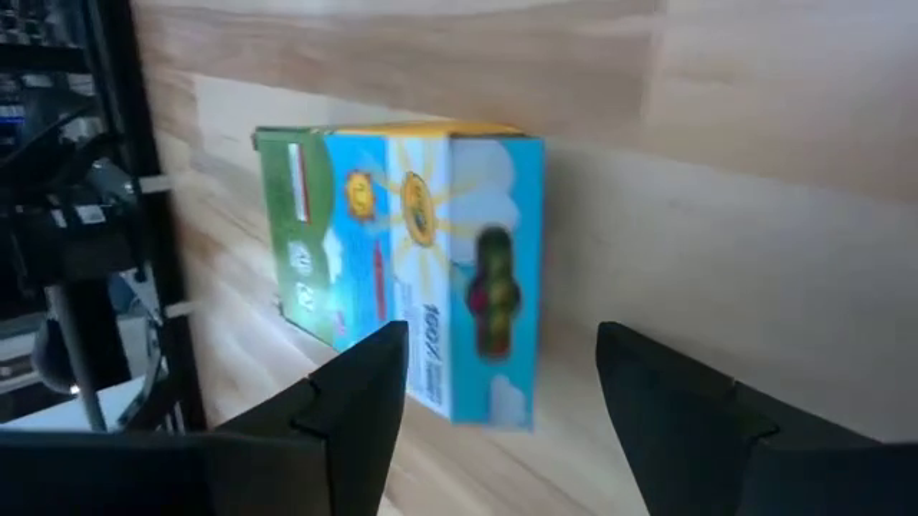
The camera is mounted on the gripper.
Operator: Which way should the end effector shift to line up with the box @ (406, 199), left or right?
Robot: The side of the gripper that the box @ (406, 199) is on is the left.
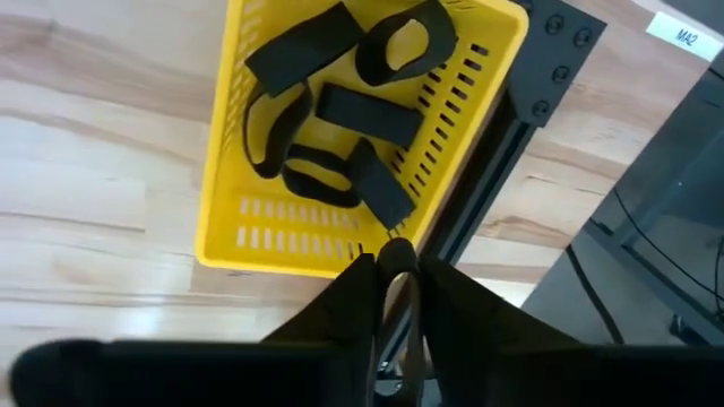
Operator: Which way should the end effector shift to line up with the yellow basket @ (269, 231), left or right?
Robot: The side of the gripper that the yellow basket @ (269, 231) is on is the left.
